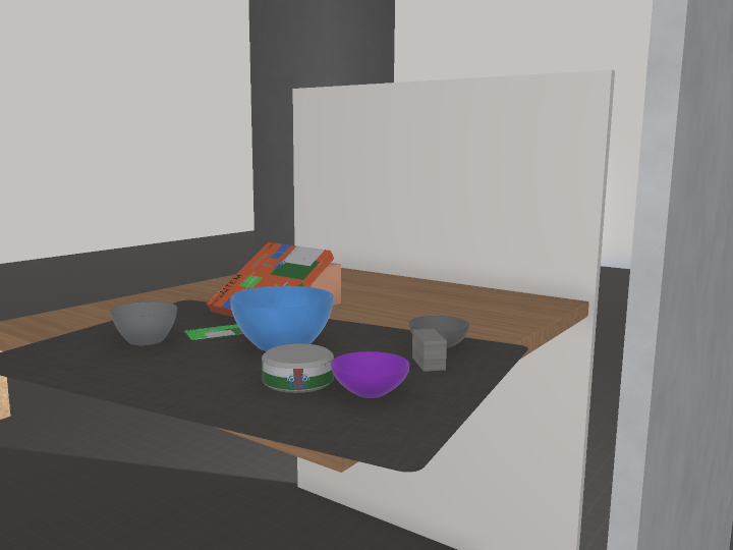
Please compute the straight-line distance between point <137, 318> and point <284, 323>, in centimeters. 20.8
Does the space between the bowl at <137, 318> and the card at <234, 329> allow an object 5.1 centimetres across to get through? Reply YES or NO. NO.
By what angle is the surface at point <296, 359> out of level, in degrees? 1
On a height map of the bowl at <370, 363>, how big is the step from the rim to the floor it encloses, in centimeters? 3.0
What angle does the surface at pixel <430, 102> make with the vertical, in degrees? 0
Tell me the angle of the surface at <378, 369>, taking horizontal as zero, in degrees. 50
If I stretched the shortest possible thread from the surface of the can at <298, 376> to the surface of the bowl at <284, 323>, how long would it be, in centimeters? 4.5
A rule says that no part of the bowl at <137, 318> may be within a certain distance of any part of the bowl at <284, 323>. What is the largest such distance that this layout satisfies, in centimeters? 8.5
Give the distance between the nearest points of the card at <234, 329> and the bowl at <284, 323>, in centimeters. 3.7
